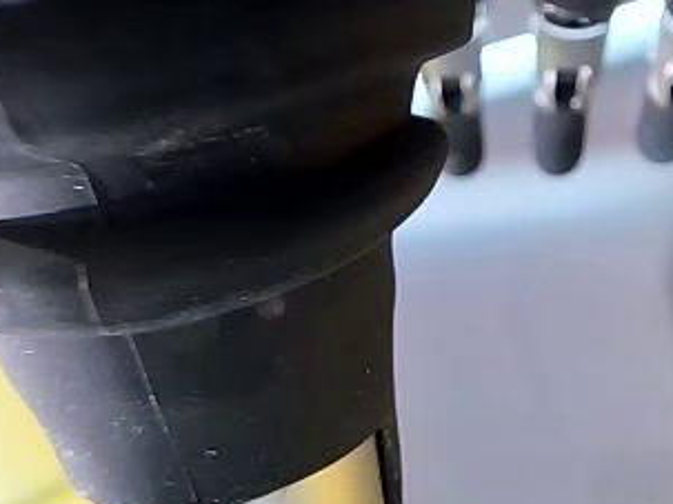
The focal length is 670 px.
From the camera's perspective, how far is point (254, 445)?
0.086 meters

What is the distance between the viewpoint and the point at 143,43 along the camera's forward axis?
56 millimetres

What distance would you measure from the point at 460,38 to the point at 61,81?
1.53 inches

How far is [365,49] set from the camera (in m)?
0.062

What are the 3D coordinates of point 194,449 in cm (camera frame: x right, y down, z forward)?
(-1.6, 2.4, 8.5)

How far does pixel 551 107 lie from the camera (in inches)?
6.63

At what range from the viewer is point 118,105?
0.185ft

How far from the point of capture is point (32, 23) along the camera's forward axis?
0.055 meters

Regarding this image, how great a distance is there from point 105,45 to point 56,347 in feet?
0.118

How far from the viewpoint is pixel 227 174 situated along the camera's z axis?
0.065 meters

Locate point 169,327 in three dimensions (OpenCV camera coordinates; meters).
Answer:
(-0.016, 0.008, 0.072)

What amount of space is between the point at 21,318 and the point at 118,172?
0.054 ft

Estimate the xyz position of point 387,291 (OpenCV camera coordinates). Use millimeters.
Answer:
(7, 5, 85)

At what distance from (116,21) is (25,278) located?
0.025 metres

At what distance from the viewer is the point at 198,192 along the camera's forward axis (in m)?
0.066

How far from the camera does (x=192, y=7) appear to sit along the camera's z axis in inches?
2.21

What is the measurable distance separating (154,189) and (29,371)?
2.9 centimetres
